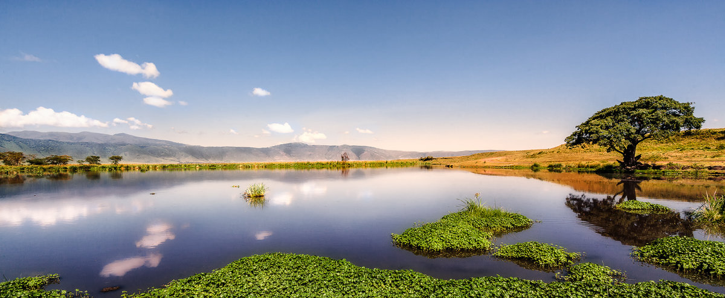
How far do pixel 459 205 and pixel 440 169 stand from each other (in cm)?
5247

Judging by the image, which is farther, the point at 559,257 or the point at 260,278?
the point at 559,257

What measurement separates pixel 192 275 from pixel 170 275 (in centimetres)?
85

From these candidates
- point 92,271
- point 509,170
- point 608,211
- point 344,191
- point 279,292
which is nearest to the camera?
point 279,292

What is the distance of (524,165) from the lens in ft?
234

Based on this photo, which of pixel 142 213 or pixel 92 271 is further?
pixel 142 213

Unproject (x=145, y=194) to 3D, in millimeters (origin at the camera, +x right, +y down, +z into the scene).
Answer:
(-22525, 4699, 27672)

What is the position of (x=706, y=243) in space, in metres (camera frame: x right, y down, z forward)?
(13.73, 3.76, 10.65)

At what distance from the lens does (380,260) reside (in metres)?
10.9

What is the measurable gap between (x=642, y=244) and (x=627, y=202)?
1033 cm

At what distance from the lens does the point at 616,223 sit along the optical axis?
15.9 metres

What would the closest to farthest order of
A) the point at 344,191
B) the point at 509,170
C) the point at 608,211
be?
the point at 608,211
the point at 344,191
the point at 509,170

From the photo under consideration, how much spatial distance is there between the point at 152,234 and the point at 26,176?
2448 inches

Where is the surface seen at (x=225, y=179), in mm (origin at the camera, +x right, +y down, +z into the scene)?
(-22502, 5067, 43875)

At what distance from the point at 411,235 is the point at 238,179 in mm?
39231

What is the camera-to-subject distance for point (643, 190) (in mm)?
28000

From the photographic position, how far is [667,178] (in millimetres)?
38406

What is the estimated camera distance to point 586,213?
18.8 m

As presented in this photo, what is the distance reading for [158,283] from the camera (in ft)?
29.2

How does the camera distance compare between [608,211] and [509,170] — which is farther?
[509,170]

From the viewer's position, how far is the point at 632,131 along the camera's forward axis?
4344 centimetres

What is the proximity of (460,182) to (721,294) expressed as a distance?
104ft

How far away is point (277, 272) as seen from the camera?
8930 millimetres
